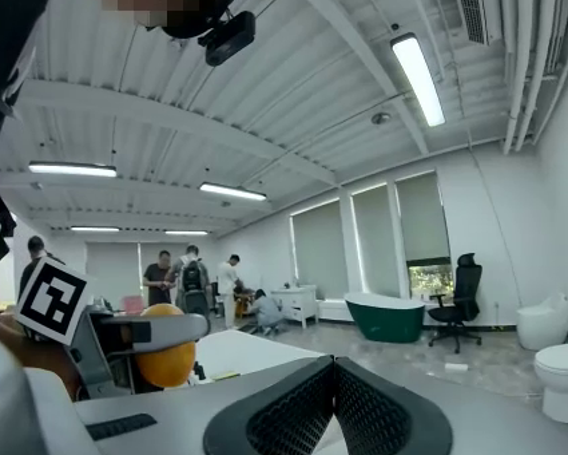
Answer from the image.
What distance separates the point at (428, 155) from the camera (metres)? About 2.44 metres.
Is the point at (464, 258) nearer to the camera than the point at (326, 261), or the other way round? The point at (464, 258).
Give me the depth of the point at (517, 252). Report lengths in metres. Close to 1.47 metres.
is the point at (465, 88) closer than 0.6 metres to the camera no
